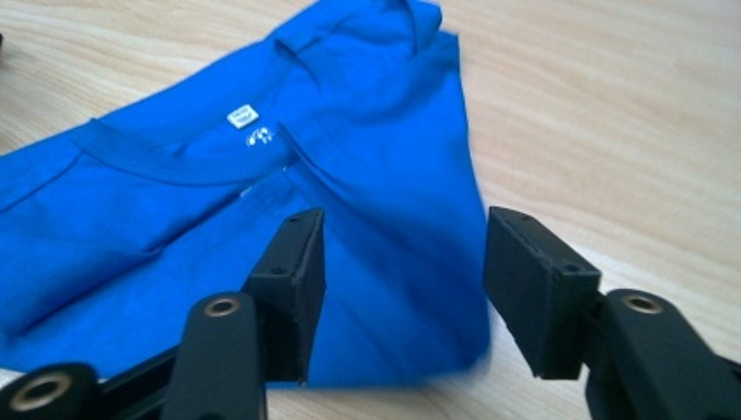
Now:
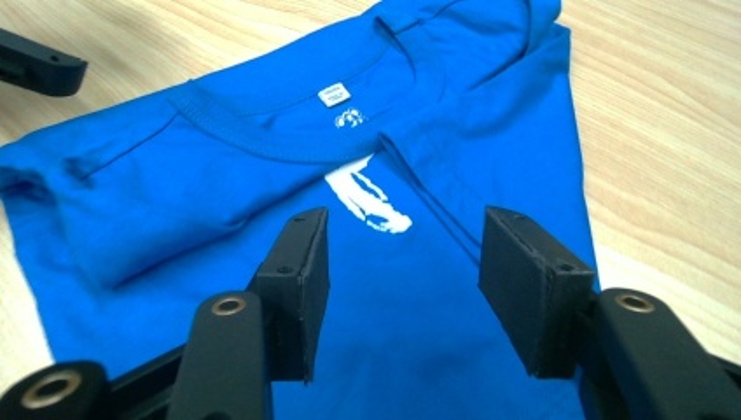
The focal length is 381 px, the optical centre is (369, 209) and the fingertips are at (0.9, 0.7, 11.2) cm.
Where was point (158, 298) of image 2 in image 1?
[74, 333]
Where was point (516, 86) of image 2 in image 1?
[407, 85]
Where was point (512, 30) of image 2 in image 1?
[402, 39]
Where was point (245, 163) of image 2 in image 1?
[157, 191]
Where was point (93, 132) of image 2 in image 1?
out of view
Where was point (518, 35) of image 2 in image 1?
[407, 43]
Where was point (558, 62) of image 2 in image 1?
[448, 62]
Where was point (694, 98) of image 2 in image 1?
[568, 83]
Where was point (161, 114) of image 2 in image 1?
[64, 155]
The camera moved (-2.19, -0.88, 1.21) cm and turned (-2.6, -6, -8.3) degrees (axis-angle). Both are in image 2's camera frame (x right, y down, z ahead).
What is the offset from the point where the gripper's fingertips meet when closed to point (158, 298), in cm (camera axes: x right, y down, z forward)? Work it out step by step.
Match in image 1: (74, 333)
Lens distortion: small
Corrected for the turn = (74, 333) rotated by (2.6, 6, 8.3) degrees = (124, 269)
Parallax in x = 124 - 158 = -34 px
Pixels from centre = 124 - 369 = -245 px
Depth = (focal length * move right - pixels from centre * move ahead) / parallax = (381 * (-2.19) - (-245) * 1.21) / (-34) = (-834.39 - (-296.45)) / (-34) = -537.94 / (-34) = 15.8 cm
Right of the camera ~ -8.9 cm
Down from the camera ~ 3.7 cm
From the fingertips = (right, down, depth) - fingertips = (-8.9, 3.7, 15.8) - (0.9, 0.7, 11.2) = (-9.8, 3.0, 4.6) cm
If I closed now, would that point be between the fingertips? no
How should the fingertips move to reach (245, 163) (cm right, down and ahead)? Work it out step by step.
Match in image 1: (157, 191)
Lens distortion: small
Corrected for the turn = (157, 191) rotated by (2.6, 6, 8.3) degrees = (211, 149)
Parallax in x = 211 - 245 = -34 px
Pixels from centre = 211 - 369 = -158 px
Depth = (focal length * move right - pixels from centre * move ahead) / parallax = (381 * (-2.19) - (-158) * 1.21) / (-34) = (-834.39 - (-191.18)) / (-34) = -643.21 / (-34) = 18.9 cm
Right of the camera = (x - centre x) * depth / focal length = (245 - 369) * 18.9 / 381 = -6.2 cm
Down from the camera = (y - centre y) * depth / focal length = (163 - 209) * 18.9 / 381 = -2.3 cm
From the fingertips = (right, down, depth) - fingertips = (-6.2, -2.3, 18.9) - (0.9, 0.7, 11.2) = (-7.1, -3.0, 7.7) cm
If I closed now, would that point be between the fingertips? no
